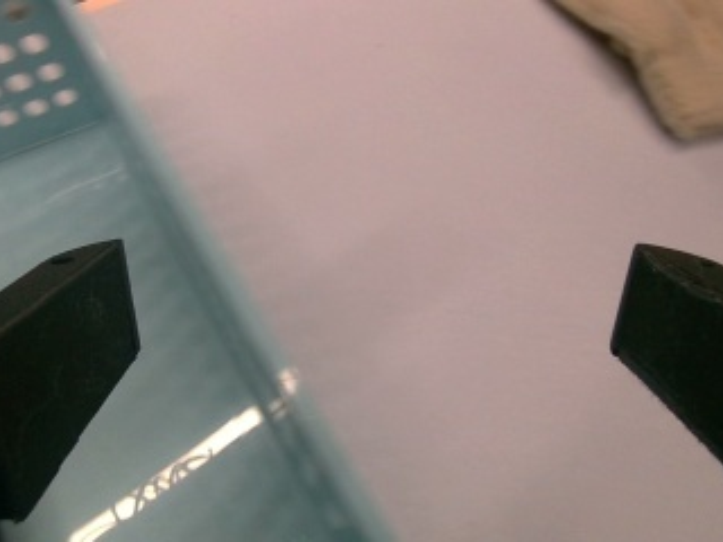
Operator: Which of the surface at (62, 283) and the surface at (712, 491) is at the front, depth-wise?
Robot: the surface at (62, 283)
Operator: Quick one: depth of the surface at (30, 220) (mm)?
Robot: 231 millimetres
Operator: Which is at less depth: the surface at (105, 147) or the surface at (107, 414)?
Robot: the surface at (107, 414)
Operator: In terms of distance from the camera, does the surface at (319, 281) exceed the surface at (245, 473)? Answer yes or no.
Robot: yes
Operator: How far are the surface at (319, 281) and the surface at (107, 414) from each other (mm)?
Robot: 107 millimetres
